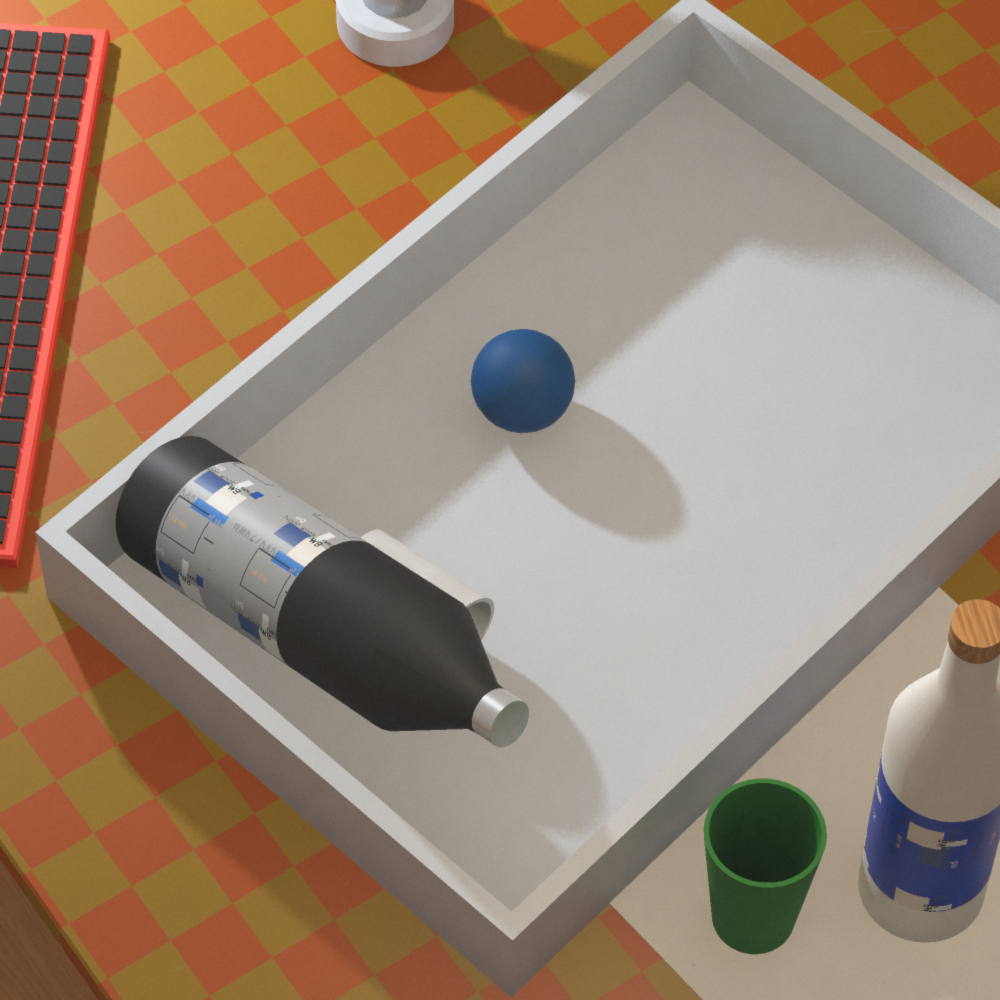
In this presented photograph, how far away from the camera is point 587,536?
7.753 ft

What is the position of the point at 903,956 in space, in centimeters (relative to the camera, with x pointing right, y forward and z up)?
(23.8, 220.6, -27.0)

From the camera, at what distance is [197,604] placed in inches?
91.86

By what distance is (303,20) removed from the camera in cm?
259.9

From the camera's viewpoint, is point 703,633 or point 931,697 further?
point 703,633

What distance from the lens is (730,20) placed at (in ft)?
8.214

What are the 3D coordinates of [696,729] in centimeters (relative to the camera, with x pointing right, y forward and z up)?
(12.0, 228.7, -14.1)

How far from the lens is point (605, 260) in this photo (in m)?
2.483

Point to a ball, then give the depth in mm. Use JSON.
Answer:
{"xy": [523, 381], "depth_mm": 2355}

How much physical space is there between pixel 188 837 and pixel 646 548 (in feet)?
1.139

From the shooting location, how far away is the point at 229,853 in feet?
7.352

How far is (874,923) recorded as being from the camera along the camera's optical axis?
2.218 m

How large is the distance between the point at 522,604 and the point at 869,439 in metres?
0.257

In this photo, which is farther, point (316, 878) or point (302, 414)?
point (302, 414)

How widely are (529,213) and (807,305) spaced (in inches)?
7.79

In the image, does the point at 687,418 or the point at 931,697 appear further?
the point at 687,418

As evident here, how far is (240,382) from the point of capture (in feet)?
7.672

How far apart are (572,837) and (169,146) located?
594mm
